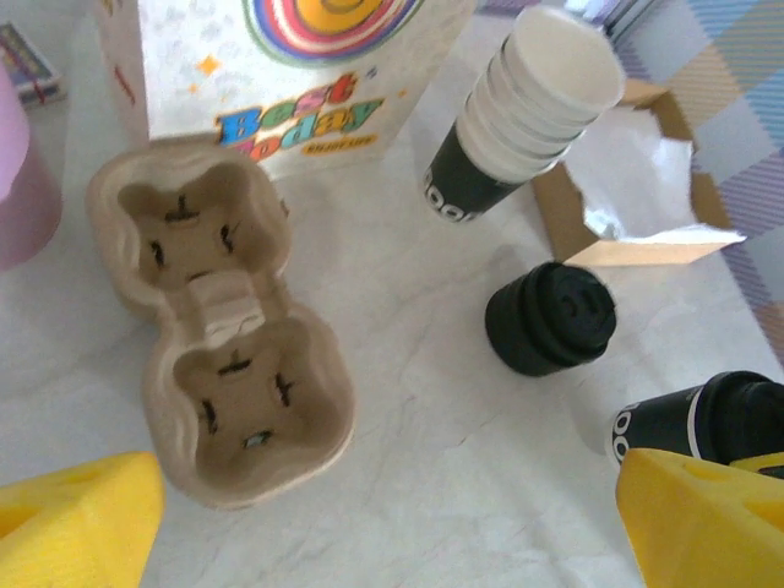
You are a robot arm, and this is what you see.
(1) how far ahead along the gripper direction is the carrier @ [234, 308]
Give it in m. No need to be exact. Number only.
Solution: 0.18
(2) Tell me how much farther the gripper must advance to line up with the coffee @ [692, 423]. Give it in m. No need to be exact. Number only.
Solution: 0.17
(3) Hey, is the hand aimed at the bag @ [295, 74] to within about 0.04 m? Yes or no?
Solution: no
(4) Does the TCP fall short of the bag @ [295, 74] after 0.54 m along its heading? Yes or no?
Solution: no
(5) how much to nudge the hand left or right for the coffee @ [692, 423]
Give it in m. No need to be exact. Number only. Use signs: + is right.
Solution: 0.19
(6) Which way to the carrier @ [234, 308] from the tool tip, left or right?
Solution: left
